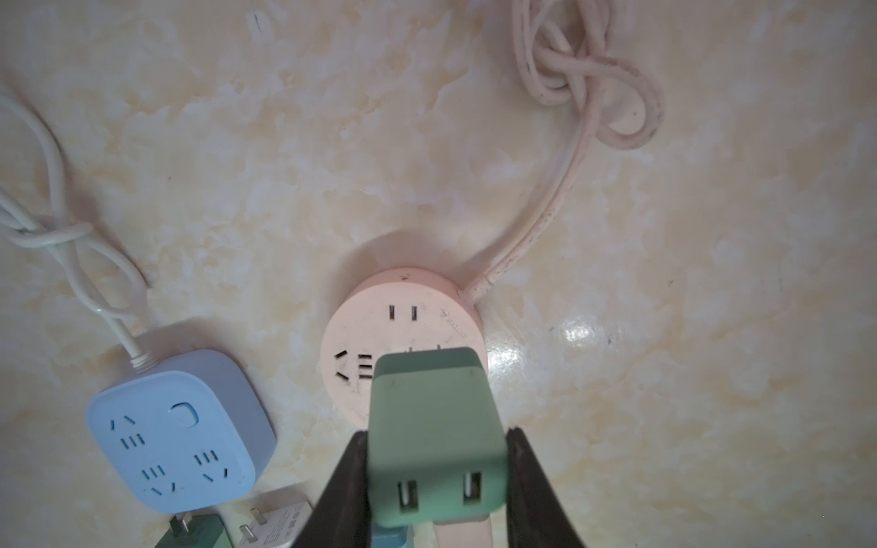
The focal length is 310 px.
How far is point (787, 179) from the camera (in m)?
0.174
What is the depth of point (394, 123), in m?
0.174
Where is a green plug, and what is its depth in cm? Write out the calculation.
Position in the image: (436, 455)
Opposite edges: (367, 442), (503, 431)
Span in pixels = sqrt((503 - 367)**2 + (442 - 431)**2) = 136 px
Physical span ~ 3.9 cm
Depth = focal length * physical span / span in pixels = 310 * 3.9 / 136 = 8.9 cm
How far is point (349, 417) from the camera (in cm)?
19.1
